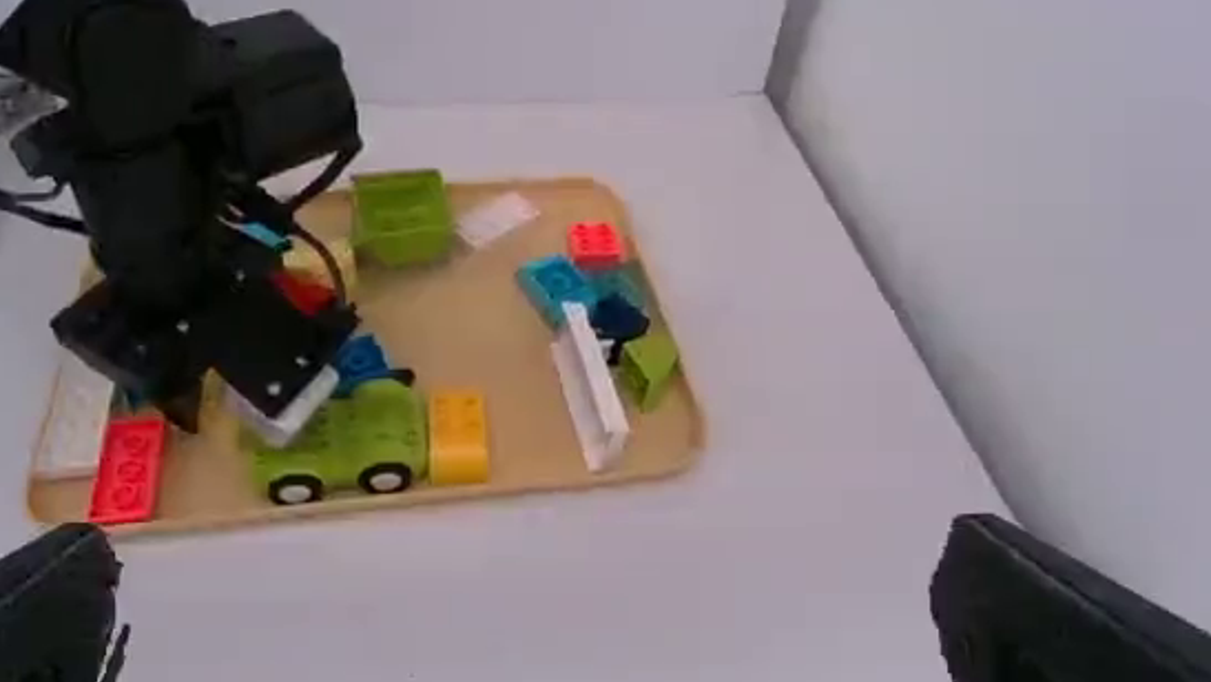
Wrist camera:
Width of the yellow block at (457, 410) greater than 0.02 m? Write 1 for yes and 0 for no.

1

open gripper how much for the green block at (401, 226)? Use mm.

Around 67 mm across.

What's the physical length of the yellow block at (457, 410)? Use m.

That's around 0.053 m.

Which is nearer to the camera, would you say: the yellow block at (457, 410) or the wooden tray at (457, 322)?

The yellow block is closest.

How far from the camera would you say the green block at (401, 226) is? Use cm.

Approximately 59.1 cm.

